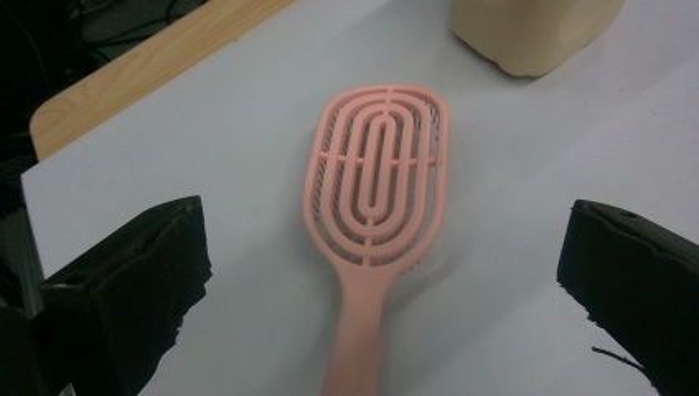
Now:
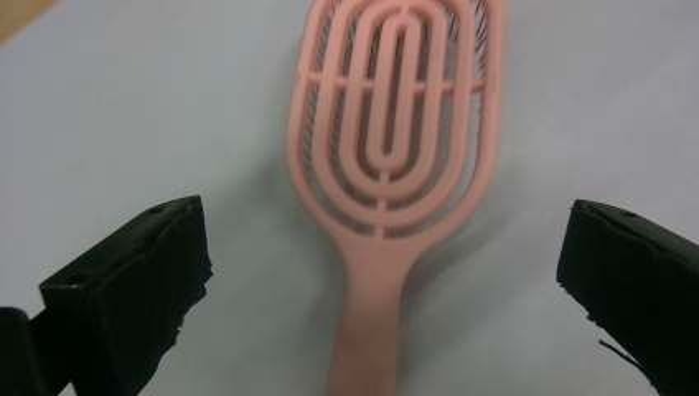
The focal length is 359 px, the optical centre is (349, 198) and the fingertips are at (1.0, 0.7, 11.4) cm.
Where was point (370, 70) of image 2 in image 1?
[361, 151]
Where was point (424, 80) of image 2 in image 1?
[397, 158]
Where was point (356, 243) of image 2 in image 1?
[350, 269]
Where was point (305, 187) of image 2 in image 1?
[315, 230]
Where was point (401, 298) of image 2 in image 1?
[381, 313]
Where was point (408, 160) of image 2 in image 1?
[386, 212]
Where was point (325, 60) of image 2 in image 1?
[331, 144]
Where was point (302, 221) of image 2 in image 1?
[310, 261]
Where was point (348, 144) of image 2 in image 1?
[345, 200]
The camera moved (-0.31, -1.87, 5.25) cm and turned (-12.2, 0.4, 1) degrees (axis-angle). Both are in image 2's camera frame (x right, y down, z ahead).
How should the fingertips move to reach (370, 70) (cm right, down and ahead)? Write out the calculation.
Match in image 1: (361, 151)
Lens distortion: small, but the parallax is too slight for a reliable depth
Depth by eye ≈ 13.5 cm
Right of the camera = (x - centre x) * depth / focal length = (370 - 349) * 13.5 / 359 = 0.8 cm
Down from the camera = (y - centre y) * depth / focal length = (70 - 198) * 13.5 / 359 = -4.8 cm
From the fingertips = (right, down, depth) - fingertips = (0.8, -4.8, 13.5) - (1.0, 0.7, 11.4) = (-0.2, -5.5, 2.1) cm
Between the fingers? no
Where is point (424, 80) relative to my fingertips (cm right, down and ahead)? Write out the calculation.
Match in image 1: (397, 158)
Lens distortion: small
Without the rotation = (397, 158) rotated by (12.2, -0.4, -1) degrees = (395, 77)
Parallax in x = 395 - 424 = -29 px
Pixels from centre = 395 - 349 = 46 px
Depth = (focal length * move right - pixels from centre * move ahead) / parallax = (359 * (-0.31) - 46 * 5.25) / (-29) = (-111.29 - 241.5) / (-29) = -352.79 / (-29) = 12.2 cm
Right of the camera = (x - centre x) * depth / focal length = (424 - 349) * 12.2 / 359 = 2.5 cm
Down from the camera = (y - centre y) * depth / focal length = (80 - 198) * 12.2 / 359 = -4.0 cm
From the fingertips = (right, down, depth) - fingertips = (2.5, -4.0, 12.2) - (1.0, 0.7, 11.4) = (1.5, -4.7, 0.8) cm
Between the fingers? no
